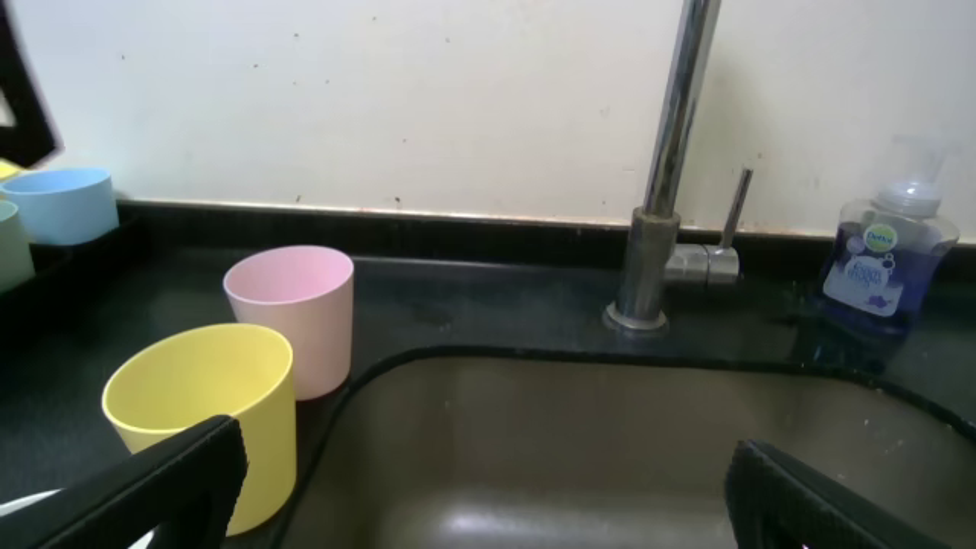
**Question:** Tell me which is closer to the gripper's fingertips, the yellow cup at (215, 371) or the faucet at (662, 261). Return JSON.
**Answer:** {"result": "yellow cup"}

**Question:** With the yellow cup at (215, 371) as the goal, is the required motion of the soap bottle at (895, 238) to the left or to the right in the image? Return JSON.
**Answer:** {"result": "left"}

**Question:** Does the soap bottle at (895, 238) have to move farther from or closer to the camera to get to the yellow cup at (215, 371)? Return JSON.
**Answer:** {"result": "closer"}

